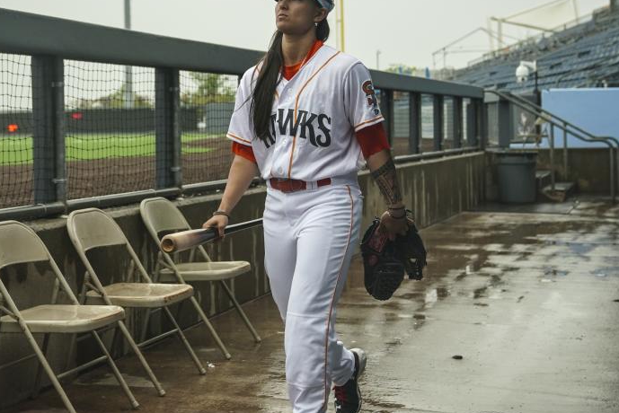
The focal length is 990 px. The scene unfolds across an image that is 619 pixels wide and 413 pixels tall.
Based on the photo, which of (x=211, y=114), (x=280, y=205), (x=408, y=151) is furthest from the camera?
(x=408, y=151)

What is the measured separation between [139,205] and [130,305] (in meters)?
1.34

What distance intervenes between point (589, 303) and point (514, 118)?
1806 cm

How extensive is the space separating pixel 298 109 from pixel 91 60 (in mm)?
2388

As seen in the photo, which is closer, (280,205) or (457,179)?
(280,205)

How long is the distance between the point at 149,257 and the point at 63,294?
108 centimetres

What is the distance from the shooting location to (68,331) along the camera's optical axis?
456cm

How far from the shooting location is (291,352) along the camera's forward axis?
402 cm

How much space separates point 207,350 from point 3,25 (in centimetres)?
234

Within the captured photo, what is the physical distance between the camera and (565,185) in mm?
18231

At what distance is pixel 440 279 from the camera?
896 centimetres

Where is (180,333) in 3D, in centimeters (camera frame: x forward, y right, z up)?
(578, -76, -74)

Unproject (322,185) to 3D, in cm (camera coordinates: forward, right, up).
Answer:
(412, 5, 9)

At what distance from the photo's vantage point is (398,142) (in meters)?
13.5

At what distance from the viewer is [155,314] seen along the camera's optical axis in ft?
21.5

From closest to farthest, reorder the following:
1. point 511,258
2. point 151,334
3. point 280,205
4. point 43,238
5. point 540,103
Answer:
point 280,205
point 43,238
point 151,334
point 511,258
point 540,103

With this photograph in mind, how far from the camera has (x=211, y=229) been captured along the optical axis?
4.13 meters

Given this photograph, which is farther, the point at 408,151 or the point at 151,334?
the point at 408,151

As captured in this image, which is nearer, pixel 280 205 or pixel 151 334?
pixel 280 205

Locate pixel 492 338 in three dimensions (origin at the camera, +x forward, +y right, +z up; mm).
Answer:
(6554, 1208, -868)

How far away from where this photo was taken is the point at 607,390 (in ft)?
17.2

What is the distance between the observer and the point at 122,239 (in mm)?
5851

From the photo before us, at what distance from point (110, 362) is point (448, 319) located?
3018 mm
